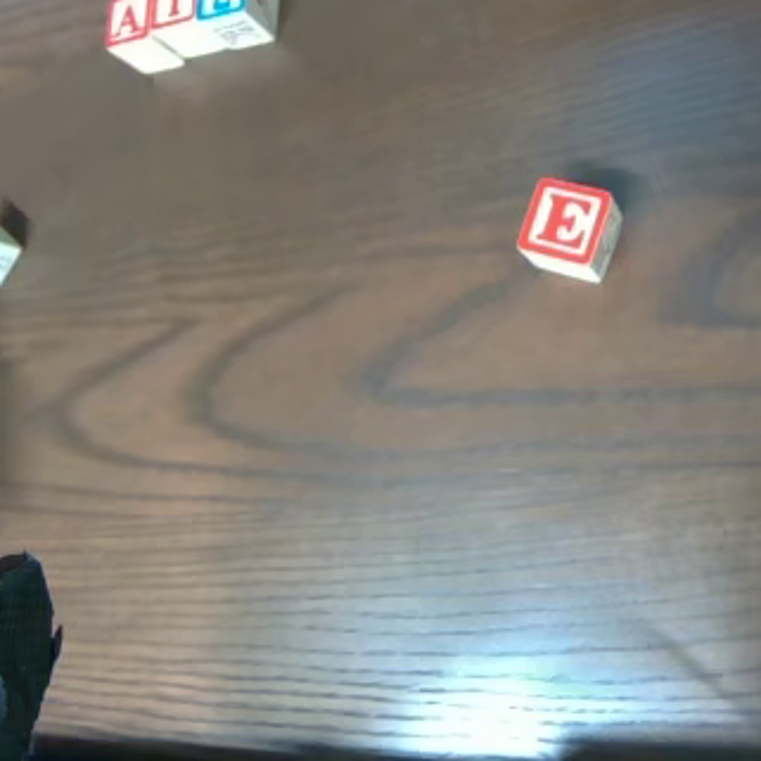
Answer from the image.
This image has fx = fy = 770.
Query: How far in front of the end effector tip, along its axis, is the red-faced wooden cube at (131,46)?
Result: around 0.364 m
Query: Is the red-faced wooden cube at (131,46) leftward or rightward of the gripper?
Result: left
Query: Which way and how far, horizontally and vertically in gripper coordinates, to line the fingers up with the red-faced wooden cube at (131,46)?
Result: left 0.153 m, up 0.040 m
